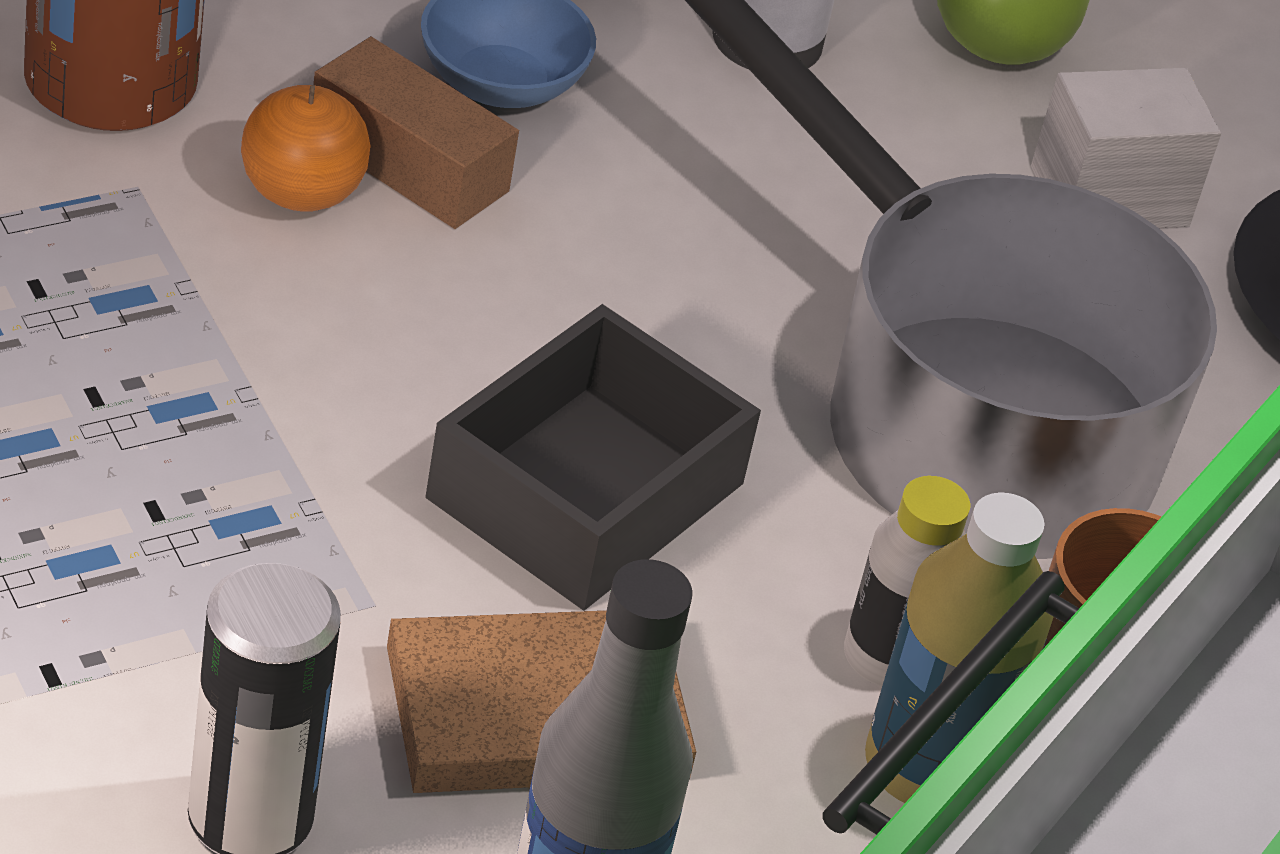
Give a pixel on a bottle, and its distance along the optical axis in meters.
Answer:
(618, 731), 1.360 meters

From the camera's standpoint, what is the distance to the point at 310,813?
4.929ft

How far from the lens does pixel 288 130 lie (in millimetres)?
1759

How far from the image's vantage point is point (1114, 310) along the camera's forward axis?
1778 mm

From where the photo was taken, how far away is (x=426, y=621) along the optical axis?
62.53 inches

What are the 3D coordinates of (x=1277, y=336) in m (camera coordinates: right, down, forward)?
(0.320, -0.045, 1.812)

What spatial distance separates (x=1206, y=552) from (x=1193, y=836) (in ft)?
0.364

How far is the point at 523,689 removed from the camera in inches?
61.75

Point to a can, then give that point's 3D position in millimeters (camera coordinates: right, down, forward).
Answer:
(262,709), at (-150, 112, 1432)

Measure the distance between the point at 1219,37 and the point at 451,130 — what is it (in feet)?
1.571

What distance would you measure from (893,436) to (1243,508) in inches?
11.90

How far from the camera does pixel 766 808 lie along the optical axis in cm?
156.7

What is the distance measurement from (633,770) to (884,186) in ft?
1.501

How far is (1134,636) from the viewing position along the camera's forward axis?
4.413ft

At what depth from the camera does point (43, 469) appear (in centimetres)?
164.7

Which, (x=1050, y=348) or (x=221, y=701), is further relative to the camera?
(x=1050, y=348)

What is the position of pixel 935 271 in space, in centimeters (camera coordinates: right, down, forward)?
(14.6, -7.7, 178.0)

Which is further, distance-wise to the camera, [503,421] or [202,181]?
[202,181]

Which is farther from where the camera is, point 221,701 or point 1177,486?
point 1177,486
